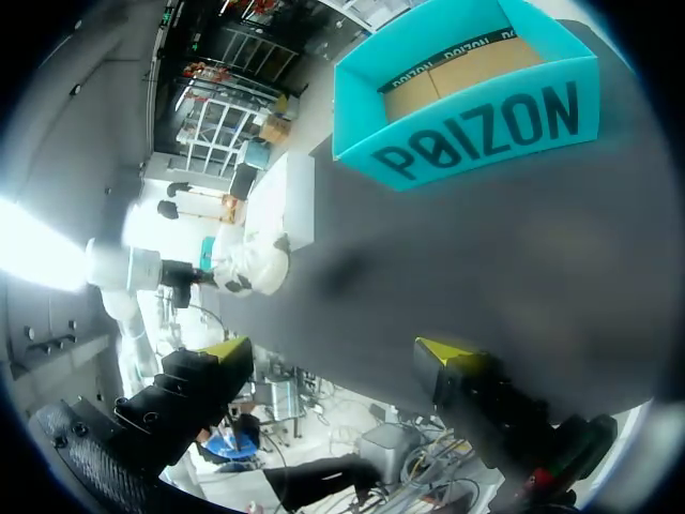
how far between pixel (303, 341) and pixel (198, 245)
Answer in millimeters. 4247 mm
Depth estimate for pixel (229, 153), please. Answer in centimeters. 379.0 cm
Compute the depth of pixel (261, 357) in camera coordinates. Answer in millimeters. 2637 mm
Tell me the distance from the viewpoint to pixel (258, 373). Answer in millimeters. 2202 mm
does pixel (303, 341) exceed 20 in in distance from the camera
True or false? True
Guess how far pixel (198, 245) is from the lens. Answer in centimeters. 391.8 cm
